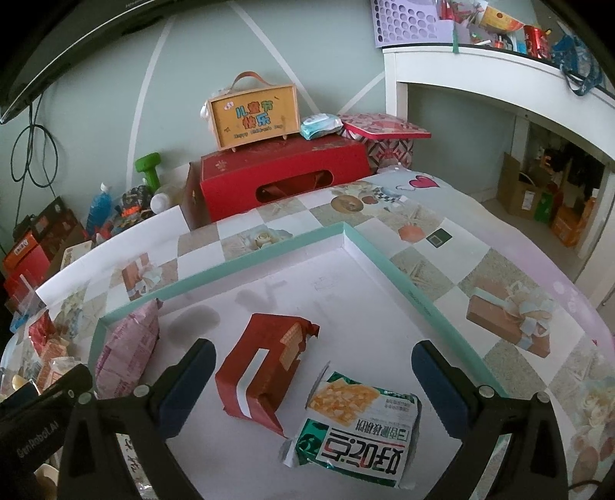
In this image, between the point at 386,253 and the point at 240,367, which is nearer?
the point at 240,367

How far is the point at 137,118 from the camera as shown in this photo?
15.03 inches

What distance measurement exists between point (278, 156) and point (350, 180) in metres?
0.15

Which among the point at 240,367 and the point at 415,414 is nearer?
the point at 415,414

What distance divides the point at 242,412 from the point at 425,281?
0.18 meters

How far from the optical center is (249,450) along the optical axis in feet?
0.39

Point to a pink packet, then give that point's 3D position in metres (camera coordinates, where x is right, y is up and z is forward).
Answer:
(127,346), at (-0.142, -0.058, 0.135)

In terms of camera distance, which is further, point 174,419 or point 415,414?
point 415,414

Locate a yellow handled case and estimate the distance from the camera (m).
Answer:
[254, 112], 0.435 m

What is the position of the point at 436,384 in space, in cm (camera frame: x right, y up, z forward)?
(5.0, -4.5, 7.7)

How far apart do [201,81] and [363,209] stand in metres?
0.53

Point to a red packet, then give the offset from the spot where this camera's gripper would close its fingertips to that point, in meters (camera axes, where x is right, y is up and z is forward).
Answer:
(265, 365), offset (-0.027, -0.018, -0.002)

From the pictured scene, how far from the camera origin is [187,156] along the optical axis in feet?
1.68

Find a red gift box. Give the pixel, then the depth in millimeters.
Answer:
(285, 173), 402 millimeters

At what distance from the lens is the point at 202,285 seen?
211mm

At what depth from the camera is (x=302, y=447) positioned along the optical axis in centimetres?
9.5

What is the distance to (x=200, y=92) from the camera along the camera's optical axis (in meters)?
0.42

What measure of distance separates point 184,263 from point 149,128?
18.40 inches

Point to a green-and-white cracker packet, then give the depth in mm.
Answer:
[354,419], 105 mm

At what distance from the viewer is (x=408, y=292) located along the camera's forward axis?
0.563 feet

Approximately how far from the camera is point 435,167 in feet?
2.83

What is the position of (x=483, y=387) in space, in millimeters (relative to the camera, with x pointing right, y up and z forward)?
(62, -42, 61)

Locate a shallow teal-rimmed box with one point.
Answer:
[269, 250]
